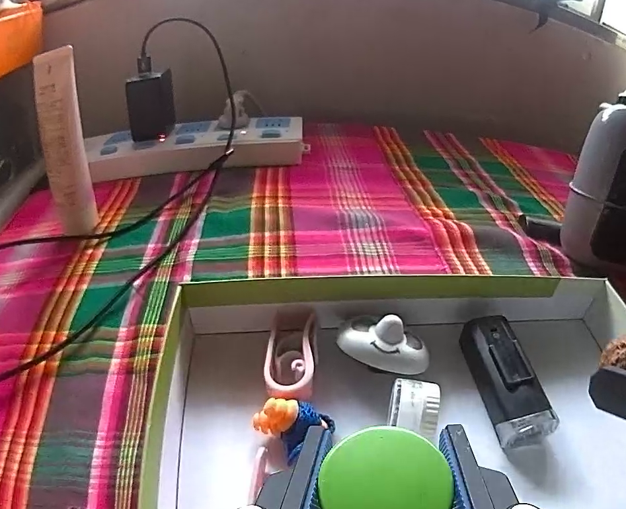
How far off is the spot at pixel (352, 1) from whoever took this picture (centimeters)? The camera is 44cm from the spot at pixel (352, 1).
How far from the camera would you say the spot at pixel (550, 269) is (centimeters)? Roughly 26cm from the viewpoint.
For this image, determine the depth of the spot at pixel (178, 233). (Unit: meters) It's about 0.28m away.
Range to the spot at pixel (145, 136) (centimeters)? It's 37cm away.
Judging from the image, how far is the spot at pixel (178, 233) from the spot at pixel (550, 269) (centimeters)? I get 27cm.
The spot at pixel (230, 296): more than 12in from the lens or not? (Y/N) N
